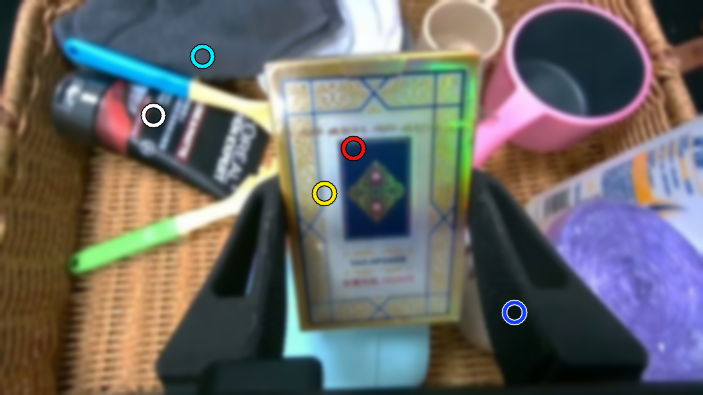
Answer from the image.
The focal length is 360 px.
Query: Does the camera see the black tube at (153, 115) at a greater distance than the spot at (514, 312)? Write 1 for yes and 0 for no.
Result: 1
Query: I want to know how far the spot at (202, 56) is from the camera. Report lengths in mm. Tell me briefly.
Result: About 218 mm.
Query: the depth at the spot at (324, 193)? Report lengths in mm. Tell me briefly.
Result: Roughly 108 mm.
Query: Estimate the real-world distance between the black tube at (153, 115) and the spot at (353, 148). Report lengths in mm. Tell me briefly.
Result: That's roughly 185 mm.
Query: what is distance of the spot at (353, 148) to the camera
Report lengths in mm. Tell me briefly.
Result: Its depth is about 102 mm.
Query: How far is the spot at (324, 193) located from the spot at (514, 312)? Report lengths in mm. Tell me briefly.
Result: That's roughly 59 mm.
